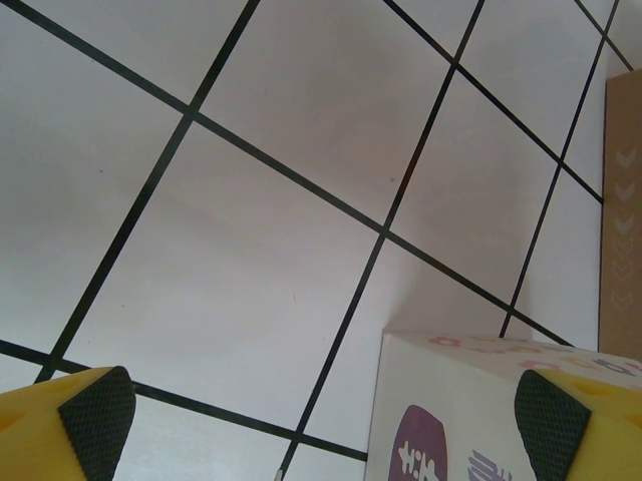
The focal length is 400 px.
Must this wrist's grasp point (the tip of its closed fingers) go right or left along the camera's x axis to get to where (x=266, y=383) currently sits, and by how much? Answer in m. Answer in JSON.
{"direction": "left", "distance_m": 0.023}

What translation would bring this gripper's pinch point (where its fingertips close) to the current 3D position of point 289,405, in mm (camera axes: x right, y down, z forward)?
(-14, 36, 76)

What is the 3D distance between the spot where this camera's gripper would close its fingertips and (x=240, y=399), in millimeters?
80

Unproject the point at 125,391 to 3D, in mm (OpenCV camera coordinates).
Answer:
(-46, 35, 93)

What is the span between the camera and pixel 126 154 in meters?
0.14

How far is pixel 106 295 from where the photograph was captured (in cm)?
13.9

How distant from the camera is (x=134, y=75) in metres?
0.14

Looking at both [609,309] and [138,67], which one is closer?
[138,67]

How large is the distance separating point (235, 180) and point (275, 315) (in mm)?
58

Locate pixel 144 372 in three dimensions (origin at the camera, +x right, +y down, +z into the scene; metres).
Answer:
(-0.064, 0.048, 0.145)

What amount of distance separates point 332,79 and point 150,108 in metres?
0.08

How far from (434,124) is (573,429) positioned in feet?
0.53

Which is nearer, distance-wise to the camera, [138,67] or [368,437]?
[138,67]

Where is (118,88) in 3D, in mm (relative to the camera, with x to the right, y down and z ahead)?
(-71, -55, 140)

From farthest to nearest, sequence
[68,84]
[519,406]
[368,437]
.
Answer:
1. [368,437]
2. [68,84]
3. [519,406]

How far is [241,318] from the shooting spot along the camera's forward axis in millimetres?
160

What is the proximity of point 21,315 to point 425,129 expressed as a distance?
0.609 ft

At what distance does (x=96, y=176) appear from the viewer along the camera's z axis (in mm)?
137

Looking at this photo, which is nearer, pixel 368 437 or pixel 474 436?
pixel 474 436

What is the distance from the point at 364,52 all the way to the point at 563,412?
16.4cm

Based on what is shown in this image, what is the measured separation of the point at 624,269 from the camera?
25.2 cm

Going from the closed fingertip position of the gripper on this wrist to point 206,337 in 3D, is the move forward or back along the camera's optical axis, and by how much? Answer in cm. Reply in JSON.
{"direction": "forward", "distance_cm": 6.1}

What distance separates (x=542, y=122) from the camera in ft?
0.78

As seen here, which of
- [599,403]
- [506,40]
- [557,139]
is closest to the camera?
[599,403]

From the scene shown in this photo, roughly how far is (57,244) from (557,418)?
0.15 meters

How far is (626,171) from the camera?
25.2 cm

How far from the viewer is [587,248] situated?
260mm
